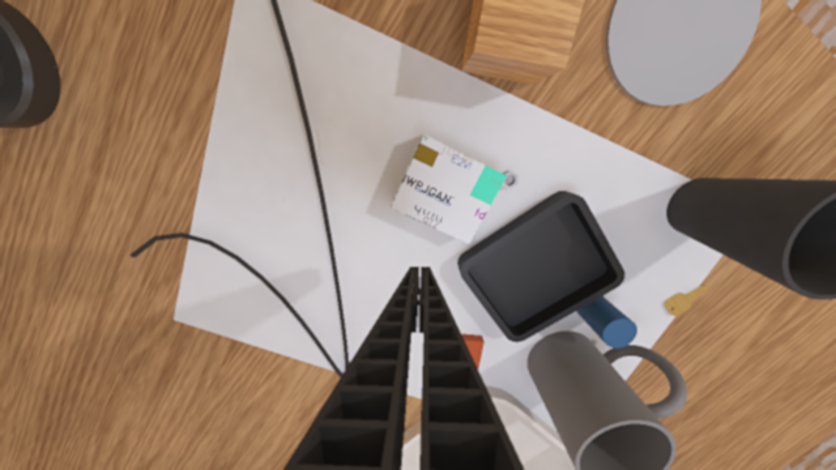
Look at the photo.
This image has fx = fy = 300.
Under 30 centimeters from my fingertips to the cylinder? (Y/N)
Y.
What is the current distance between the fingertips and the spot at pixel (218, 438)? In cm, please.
34.3
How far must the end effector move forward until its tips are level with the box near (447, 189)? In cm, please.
7.2
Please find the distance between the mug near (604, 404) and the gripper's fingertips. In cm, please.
17.0
